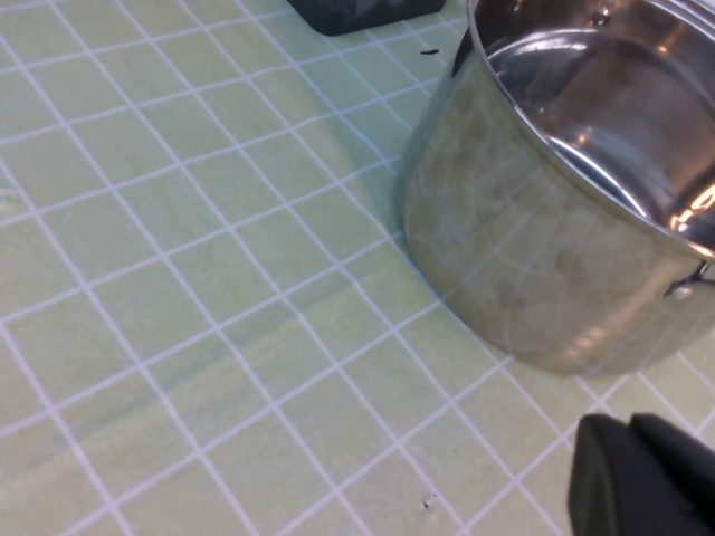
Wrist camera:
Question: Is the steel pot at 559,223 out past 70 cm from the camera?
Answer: no

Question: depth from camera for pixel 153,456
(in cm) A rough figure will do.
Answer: around 29 cm

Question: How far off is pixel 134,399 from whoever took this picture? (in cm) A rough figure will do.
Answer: around 30 cm

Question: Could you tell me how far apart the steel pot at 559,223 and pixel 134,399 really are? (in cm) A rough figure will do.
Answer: around 20 cm

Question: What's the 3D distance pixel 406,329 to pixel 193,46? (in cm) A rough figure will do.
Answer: around 23 cm

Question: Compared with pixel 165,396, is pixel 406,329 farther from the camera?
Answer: yes

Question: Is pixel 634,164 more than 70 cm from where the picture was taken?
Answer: no

